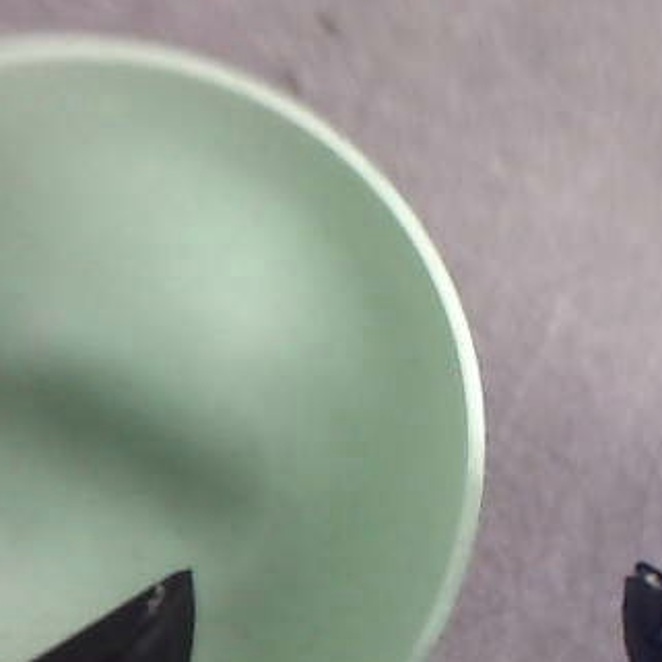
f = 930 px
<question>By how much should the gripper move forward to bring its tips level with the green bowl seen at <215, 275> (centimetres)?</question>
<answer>about 11.7 centimetres</answer>
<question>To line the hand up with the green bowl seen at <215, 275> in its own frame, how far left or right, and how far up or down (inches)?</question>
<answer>left: 1.9 inches / up: 0.8 inches</answer>
